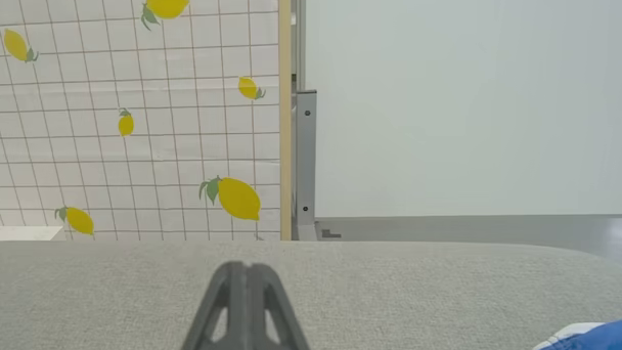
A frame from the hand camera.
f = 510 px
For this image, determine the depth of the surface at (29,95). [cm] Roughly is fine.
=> 89
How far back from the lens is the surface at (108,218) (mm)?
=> 981
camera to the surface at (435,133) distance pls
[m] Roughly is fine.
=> 1.12
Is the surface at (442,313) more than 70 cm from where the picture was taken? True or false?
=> false
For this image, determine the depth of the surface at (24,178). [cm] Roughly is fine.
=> 94
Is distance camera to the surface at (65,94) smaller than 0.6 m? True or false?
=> false
